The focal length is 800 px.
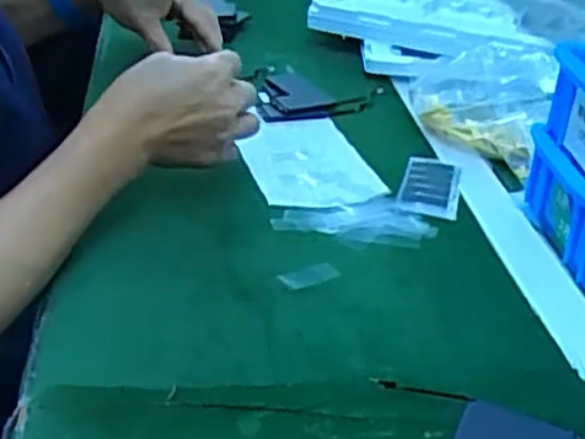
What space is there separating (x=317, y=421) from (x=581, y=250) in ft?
0.78

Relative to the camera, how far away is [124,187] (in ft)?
1.74

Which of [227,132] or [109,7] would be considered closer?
[227,132]

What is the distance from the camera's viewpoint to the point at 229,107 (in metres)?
0.53

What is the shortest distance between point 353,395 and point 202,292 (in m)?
0.12

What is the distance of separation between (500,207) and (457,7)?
40.0 cm

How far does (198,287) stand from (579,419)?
0.23m

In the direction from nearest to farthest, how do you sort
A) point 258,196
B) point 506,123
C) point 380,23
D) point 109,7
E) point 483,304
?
1. point 483,304
2. point 258,196
3. point 506,123
4. point 109,7
5. point 380,23

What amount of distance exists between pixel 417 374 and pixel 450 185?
235mm

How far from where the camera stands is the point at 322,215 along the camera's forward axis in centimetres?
58.6

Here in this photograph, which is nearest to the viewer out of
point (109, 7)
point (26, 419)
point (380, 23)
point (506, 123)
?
point (26, 419)

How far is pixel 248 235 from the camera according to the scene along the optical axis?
0.55 m

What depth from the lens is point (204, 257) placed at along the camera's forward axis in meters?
0.52

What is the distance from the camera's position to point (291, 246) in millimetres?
544

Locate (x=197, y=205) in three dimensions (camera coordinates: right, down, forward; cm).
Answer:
(-6.7, -0.9, 56.7)

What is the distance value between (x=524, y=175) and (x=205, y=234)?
0.28 metres

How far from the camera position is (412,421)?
1.325 feet

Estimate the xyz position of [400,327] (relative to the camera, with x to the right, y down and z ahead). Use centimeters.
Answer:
(6.4, 6.4, 47.5)

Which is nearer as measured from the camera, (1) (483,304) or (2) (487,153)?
(1) (483,304)

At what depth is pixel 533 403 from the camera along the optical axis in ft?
1.38

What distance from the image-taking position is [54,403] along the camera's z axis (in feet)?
1.31

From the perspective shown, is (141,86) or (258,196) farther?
(258,196)

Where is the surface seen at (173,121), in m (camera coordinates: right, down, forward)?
(-0.078, -0.064, 0.529)
